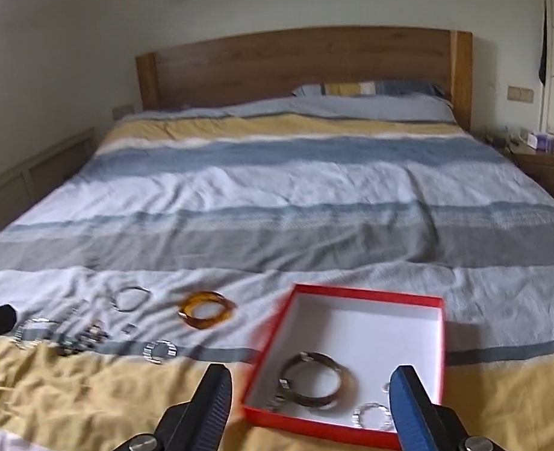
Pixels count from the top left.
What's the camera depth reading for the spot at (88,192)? 1.16 m
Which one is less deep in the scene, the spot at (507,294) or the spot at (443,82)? The spot at (507,294)
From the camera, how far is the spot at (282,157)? 1.21 m
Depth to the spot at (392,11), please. 1.67 m
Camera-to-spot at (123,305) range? 0.56 m
